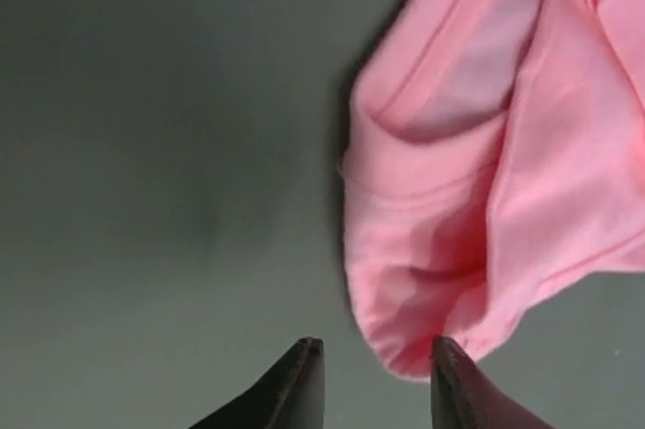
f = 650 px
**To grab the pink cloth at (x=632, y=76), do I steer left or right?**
Right

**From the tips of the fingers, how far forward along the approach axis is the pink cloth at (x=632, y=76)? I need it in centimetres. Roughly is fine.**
9 cm

